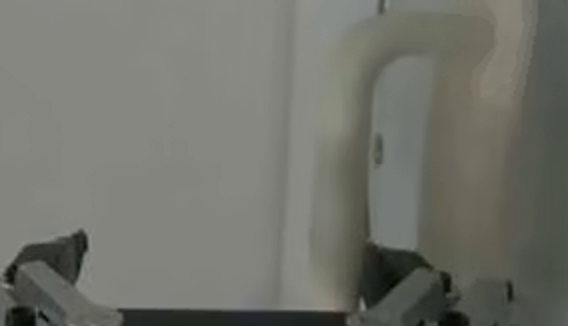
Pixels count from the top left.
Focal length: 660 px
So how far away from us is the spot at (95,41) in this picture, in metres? 0.481 m.
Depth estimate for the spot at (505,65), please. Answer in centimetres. 18.0 cm.
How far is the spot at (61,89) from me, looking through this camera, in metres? 0.485 m.
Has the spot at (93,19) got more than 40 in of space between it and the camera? No.
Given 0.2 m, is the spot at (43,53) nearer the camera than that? No.
